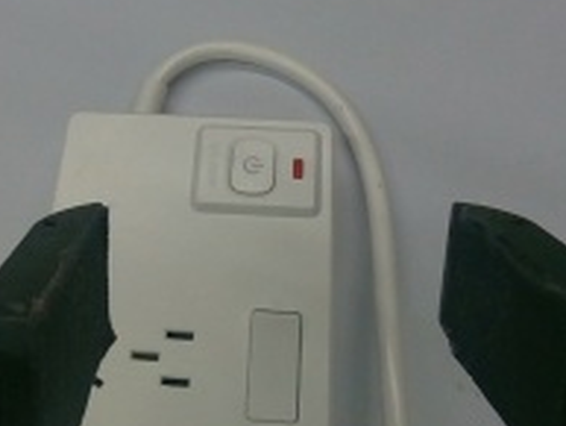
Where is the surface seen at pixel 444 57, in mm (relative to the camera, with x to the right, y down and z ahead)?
(59, -58, 244)

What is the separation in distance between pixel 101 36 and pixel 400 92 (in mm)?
116

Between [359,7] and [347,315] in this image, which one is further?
[359,7]

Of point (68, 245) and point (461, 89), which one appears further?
point (461, 89)

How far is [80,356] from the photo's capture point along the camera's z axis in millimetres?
81

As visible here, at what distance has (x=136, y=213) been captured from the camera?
0.189 meters

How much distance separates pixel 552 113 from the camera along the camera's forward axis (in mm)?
237

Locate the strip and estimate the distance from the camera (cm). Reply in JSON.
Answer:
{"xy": [215, 345], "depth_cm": 17.6}

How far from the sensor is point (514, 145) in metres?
0.232

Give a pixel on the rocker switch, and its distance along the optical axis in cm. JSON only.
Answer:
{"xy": [259, 168], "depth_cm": 19.5}

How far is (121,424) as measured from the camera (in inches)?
6.57

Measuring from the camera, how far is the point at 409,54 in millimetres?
244

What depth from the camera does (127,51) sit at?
0.240m

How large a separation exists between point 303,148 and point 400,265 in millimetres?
51

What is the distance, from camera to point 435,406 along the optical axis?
19.7cm

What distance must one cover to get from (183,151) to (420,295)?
0.290 feet

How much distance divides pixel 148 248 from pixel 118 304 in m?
0.018

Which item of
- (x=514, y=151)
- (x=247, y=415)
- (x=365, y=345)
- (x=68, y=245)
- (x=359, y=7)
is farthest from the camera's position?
(x=359, y=7)

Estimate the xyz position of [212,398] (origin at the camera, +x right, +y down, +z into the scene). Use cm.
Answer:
(-1.9, 5.0, 17.0)
